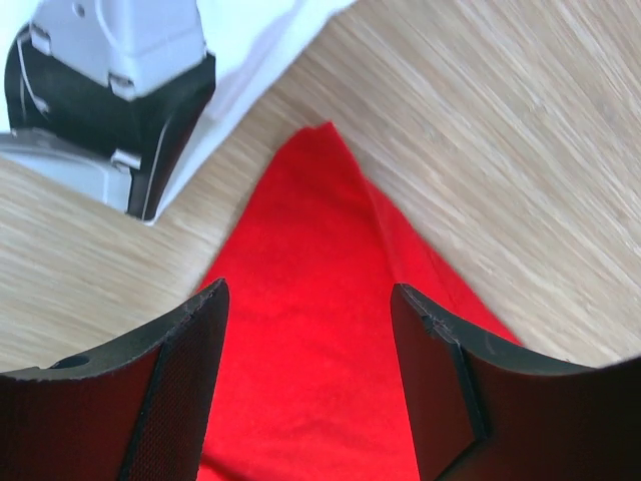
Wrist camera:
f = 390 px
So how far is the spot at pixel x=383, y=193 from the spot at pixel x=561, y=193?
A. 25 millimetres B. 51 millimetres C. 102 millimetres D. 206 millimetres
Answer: C.
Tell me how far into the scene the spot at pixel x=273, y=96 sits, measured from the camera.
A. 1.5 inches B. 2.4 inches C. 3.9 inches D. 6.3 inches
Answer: D.
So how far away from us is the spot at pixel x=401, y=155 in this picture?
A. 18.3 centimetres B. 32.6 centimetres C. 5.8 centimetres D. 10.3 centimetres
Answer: A.
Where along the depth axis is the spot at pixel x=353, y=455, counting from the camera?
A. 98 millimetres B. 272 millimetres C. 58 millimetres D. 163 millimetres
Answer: B.
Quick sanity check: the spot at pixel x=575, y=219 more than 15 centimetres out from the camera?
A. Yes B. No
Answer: A.
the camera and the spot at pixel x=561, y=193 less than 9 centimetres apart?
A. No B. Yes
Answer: A.
